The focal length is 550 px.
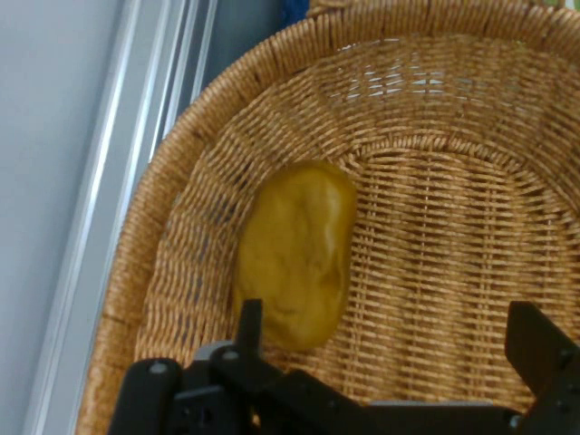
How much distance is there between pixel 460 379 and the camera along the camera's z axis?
0.272 m

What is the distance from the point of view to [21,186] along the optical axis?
0.388m

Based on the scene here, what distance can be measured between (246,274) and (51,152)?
0.234 m

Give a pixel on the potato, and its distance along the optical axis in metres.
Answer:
(298, 253), 0.245 metres

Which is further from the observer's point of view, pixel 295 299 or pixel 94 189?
pixel 94 189

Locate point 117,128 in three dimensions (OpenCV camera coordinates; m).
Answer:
(-0.137, -0.070, 0.437)

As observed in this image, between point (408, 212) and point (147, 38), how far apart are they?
0.924 ft

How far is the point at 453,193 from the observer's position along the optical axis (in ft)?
0.942

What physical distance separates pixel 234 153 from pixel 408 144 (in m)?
0.093

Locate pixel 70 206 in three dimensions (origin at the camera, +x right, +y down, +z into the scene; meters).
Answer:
(-0.170, -0.008, 0.426)

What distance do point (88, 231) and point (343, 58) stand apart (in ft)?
0.816

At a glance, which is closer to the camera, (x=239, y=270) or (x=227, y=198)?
(x=239, y=270)

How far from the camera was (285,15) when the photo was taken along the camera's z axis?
620mm

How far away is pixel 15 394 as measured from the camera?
37.6 centimetres

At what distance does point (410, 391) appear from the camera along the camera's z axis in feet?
0.905

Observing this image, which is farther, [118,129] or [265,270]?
[118,129]

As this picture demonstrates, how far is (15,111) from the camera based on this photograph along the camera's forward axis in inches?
15.04

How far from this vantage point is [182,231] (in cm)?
27.8
